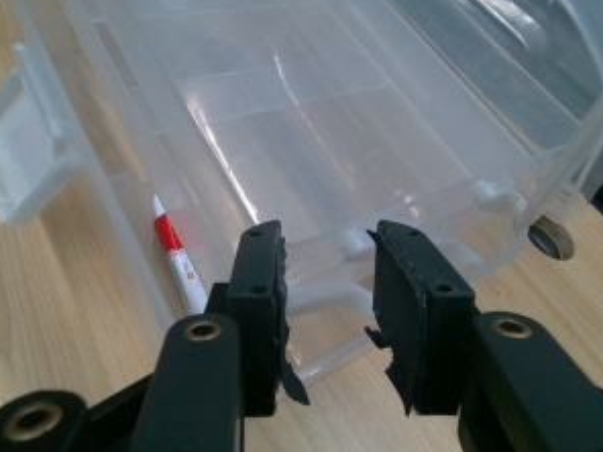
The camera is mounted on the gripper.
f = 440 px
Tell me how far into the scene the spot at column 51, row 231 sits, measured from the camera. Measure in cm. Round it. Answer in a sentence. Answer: Its depth is about 25 centimeters.
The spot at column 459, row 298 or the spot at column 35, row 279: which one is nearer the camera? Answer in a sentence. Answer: I'd say the spot at column 459, row 298.
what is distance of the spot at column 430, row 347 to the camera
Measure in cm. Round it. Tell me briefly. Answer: Estimated at 7 centimeters.
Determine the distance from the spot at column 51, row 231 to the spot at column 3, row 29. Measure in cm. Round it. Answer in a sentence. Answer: They're about 20 centimeters apart.
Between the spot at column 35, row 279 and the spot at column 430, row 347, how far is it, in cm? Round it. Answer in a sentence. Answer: I get 23 centimeters.
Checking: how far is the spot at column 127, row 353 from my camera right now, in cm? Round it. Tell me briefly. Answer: Roughly 23 centimeters from the viewpoint.
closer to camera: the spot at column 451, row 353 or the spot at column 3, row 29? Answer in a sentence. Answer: I'd say the spot at column 451, row 353.
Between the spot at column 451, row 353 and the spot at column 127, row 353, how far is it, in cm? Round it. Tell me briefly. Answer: Around 20 centimeters, point to point.
